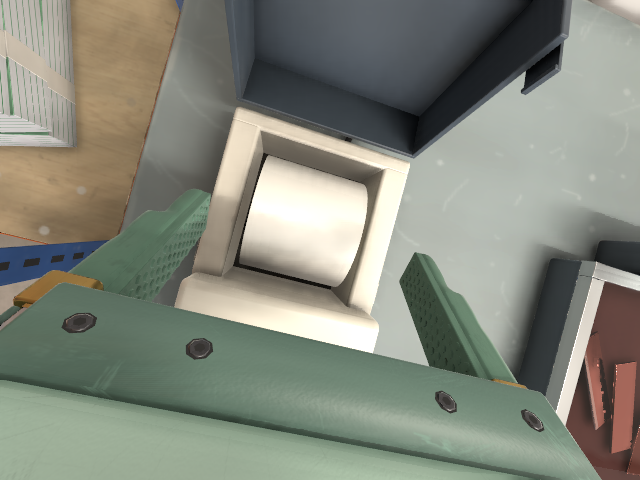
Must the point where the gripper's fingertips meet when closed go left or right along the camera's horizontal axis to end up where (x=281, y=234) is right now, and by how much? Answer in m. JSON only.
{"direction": "left", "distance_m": 0.021}

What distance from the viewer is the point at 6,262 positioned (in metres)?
0.283

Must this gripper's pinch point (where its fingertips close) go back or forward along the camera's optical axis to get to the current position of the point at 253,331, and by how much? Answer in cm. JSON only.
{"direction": "back", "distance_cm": 9.0}

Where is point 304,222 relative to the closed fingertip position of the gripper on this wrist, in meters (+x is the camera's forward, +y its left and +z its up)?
(0.042, 0.006, 0.011)

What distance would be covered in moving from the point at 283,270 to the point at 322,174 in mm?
74

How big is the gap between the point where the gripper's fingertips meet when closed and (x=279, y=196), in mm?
54

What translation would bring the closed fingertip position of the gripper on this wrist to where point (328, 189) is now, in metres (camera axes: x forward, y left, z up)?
(0.053, -0.010, 0.034)

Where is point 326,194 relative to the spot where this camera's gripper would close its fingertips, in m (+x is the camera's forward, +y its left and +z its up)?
(0.050, -0.008, 0.030)

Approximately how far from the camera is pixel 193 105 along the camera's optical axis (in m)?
0.272

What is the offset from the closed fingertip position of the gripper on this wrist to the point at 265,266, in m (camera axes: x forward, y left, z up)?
(0.063, 0.035, -0.019)

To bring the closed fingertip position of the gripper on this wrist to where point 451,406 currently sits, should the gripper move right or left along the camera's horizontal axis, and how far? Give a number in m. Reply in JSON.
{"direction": "right", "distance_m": 0.031}

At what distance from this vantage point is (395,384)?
0.062 m

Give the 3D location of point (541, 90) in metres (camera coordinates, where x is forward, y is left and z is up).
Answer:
(0.324, -0.237, 0.160)

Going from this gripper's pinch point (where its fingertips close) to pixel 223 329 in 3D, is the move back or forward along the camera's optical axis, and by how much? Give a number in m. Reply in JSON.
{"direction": "back", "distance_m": 0.092}

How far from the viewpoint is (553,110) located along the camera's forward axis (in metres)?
0.328

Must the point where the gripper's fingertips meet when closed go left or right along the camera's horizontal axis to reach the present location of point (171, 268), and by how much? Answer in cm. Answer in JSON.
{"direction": "left", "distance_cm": 5.2}

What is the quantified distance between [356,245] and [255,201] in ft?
0.234

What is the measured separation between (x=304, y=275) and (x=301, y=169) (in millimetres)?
75

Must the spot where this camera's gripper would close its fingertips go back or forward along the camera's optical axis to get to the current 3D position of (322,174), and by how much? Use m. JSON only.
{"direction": "forward", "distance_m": 0.064}

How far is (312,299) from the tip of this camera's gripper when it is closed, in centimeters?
7.7
